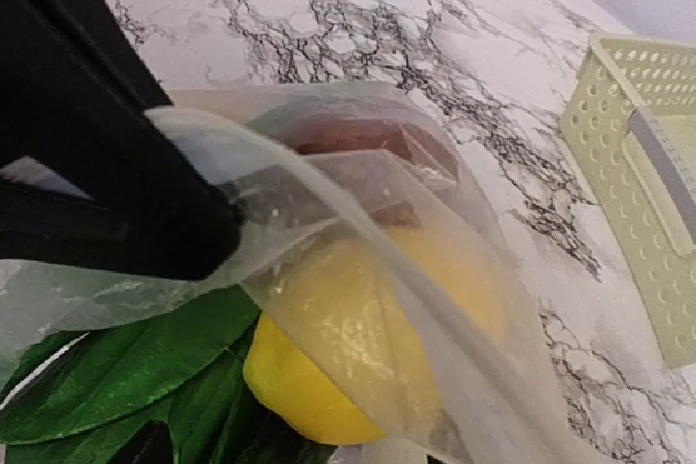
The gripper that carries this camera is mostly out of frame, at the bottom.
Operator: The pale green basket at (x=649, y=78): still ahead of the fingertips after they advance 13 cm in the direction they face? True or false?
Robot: true
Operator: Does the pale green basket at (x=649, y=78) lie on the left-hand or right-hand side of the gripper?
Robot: right
